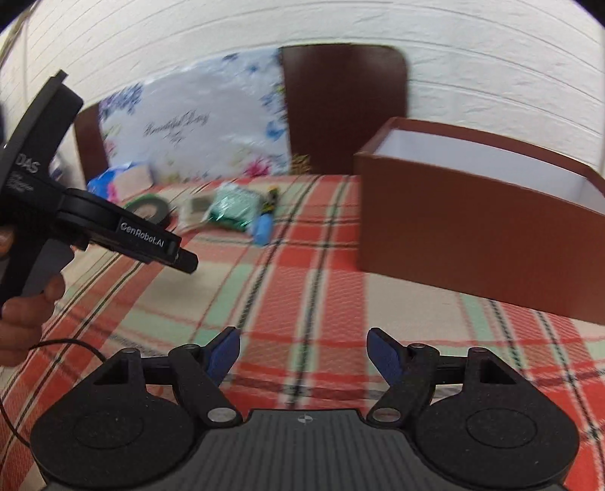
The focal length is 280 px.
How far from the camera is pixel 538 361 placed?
142 millimetres

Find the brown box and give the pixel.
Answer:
(472, 241)

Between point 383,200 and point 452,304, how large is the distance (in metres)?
0.100

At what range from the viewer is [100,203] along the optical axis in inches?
4.55

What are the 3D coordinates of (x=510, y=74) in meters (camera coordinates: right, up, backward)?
(0.360, 0.336, -0.307)

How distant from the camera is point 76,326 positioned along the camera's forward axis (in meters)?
0.197

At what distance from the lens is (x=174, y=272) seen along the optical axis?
26.3 cm

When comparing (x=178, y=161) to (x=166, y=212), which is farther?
(x=178, y=161)

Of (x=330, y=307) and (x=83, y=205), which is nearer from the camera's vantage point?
(x=83, y=205)

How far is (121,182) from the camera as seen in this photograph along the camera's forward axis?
46.3cm

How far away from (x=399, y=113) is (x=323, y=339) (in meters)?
0.387

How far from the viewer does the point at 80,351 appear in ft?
0.569

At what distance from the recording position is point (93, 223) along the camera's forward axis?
0.114 m

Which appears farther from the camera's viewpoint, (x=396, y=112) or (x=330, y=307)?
(x=396, y=112)

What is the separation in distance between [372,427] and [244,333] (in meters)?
0.154

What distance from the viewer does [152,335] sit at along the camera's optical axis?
0.193m

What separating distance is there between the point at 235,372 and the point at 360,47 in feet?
1.545

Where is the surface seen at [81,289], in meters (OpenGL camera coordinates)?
(-0.256, -0.027, -0.244)
